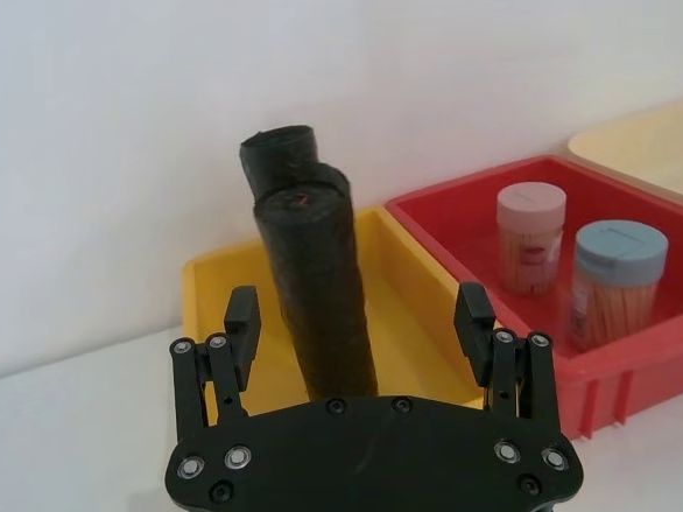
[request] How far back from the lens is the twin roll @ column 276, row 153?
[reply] 302mm or so.
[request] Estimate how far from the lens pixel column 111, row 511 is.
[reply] Estimated at 290mm.
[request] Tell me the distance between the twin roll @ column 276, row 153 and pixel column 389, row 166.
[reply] I get 160mm.
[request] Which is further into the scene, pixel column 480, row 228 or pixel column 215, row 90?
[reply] Farther: pixel column 480, row 228
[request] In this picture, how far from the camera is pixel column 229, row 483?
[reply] 102mm, roughly.
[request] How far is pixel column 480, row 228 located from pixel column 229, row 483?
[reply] It's about 412mm.
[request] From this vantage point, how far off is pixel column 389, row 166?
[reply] It's about 435mm away.
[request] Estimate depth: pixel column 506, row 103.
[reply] Estimated at 442mm.
